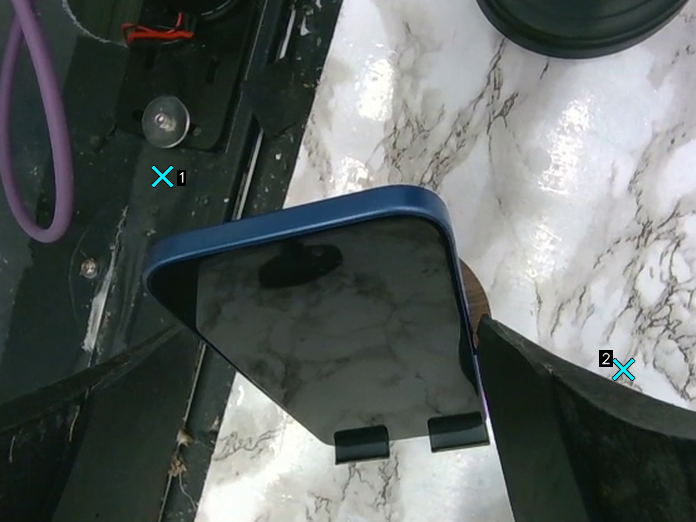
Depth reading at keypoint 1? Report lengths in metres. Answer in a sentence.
From the viewpoint of this photo, keypoint 1 is 0.29 m away.
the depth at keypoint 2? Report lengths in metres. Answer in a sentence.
The camera is separated from keypoint 2 by 0.24 m.
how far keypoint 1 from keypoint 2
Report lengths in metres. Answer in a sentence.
distance from keypoint 1 to keypoint 2 is roughly 0.27 m
